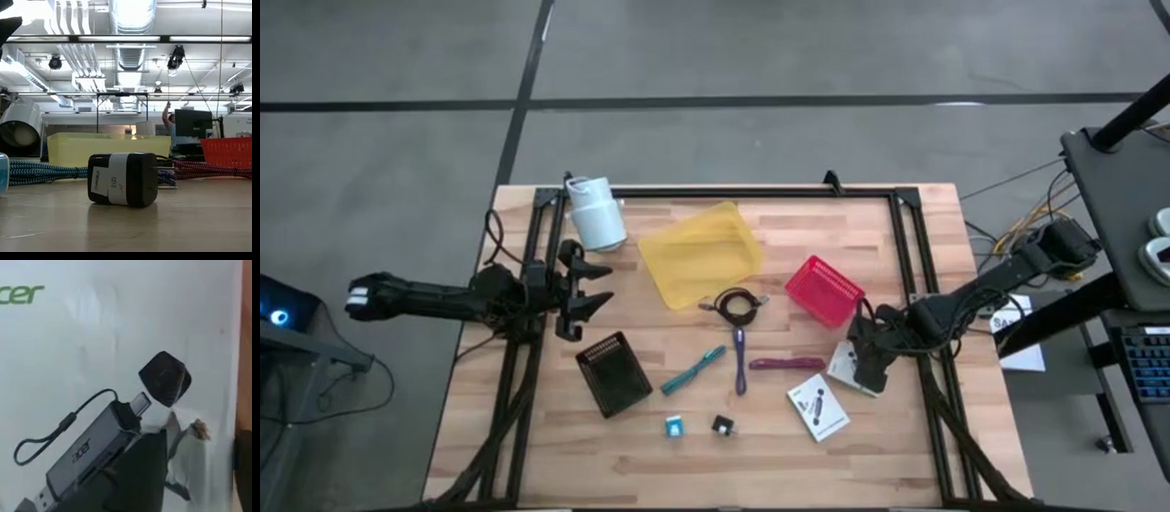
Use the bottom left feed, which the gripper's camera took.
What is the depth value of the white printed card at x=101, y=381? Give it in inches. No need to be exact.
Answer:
Its depth is about 4 in.
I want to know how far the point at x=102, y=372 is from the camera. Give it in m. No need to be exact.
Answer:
About 0.11 m.
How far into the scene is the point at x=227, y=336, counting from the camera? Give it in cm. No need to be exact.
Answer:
It's about 10 cm away.
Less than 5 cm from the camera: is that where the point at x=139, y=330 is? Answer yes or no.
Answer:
No
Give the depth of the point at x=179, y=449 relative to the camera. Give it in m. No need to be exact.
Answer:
Roughly 0.11 m from the viewpoint.
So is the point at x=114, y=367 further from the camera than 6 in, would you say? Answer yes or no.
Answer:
No
